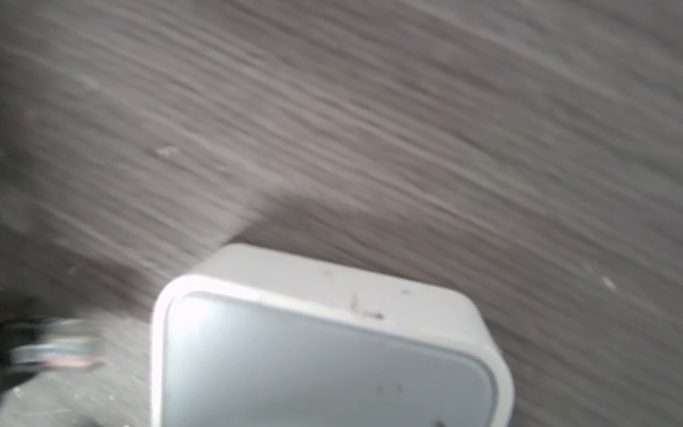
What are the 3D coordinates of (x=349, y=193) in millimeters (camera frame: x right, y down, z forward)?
(1, -4, 85)

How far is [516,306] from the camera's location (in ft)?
0.275

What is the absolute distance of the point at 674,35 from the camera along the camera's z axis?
7.2cm

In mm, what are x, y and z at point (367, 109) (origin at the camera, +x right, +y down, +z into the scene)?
(5, -20, 82)

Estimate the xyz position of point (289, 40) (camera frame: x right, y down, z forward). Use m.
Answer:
(-0.012, -0.034, 0.082)

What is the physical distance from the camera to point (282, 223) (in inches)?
3.50

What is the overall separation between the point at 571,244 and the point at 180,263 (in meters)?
0.091

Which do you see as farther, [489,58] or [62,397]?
[62,397]

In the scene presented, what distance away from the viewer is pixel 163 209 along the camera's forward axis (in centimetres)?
9.3

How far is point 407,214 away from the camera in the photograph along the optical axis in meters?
0.084

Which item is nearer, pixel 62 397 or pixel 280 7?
pixel 280 7

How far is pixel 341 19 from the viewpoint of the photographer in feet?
0.261

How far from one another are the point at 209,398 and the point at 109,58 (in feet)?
0.256

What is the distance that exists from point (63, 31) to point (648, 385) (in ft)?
0.503

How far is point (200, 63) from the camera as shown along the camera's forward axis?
0.281 ft

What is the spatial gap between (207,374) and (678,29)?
0.337ft

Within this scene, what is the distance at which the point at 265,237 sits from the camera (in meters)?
0.090

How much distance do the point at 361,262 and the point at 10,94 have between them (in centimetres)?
10.1

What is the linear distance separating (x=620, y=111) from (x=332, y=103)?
0.054m

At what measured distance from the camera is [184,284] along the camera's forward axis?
69 mm
